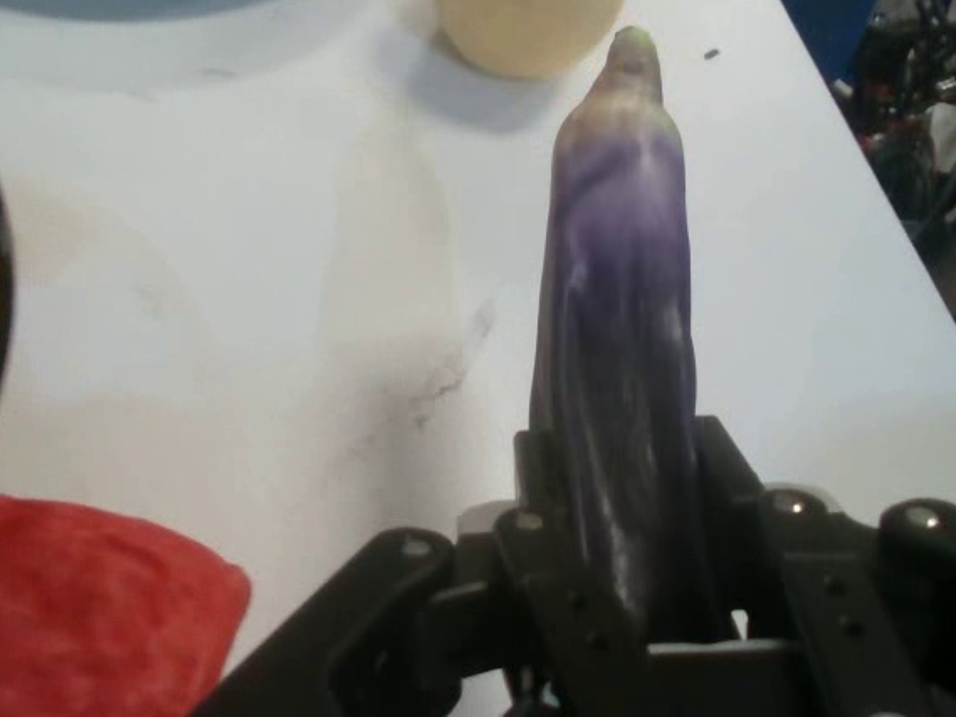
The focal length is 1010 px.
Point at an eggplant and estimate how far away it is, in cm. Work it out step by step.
Location: (615, 365)
Edge pixels: (537, 347), (690, 332)
Size in the image = √((690 - 537)² + (347 - 332)²) = 154 px
Real size ≈ 2.6 cm
Distance = focal length · real size / size in the image = 1010 · 2.6 / 154 = 17.1 cm
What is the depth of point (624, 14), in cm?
39.9
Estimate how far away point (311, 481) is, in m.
0.28
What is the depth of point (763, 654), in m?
0.11
